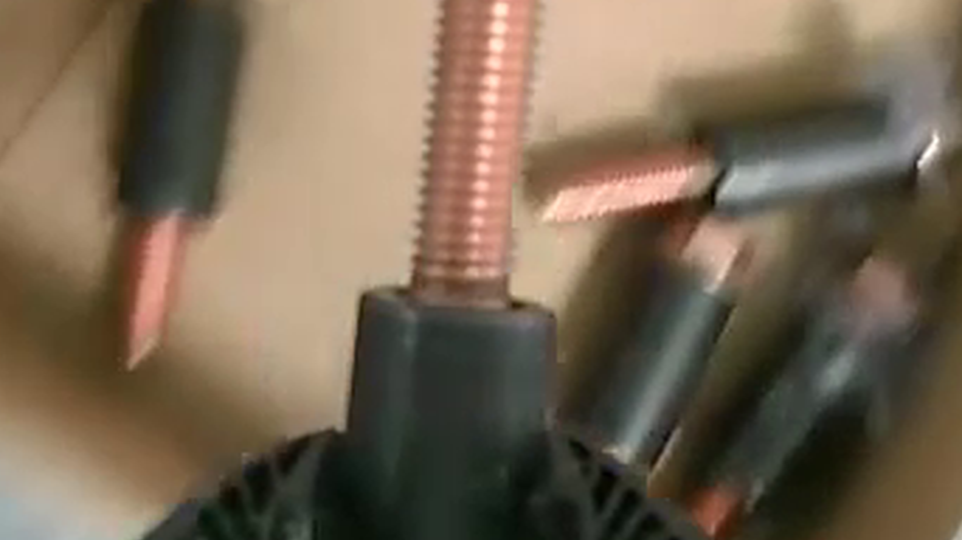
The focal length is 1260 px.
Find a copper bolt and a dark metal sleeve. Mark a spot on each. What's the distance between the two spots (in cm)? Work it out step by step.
Copper bolt: pixel (488, 18), depth ≈ 12.1 cm
Dark metal sleeve: pixel (189, 32), depth ≈ 20.3 cm
Gap in the image plane ≈ 5.0 cm
Depth gap = 20.3 − 12.1 = 8.2 cm
Distance = √(gap in the image plane² + depth gap²) = √(5.0² + 8.2²) = 9.6 cm
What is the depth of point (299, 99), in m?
0.22
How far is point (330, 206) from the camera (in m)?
0.22
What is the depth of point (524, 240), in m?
0.23
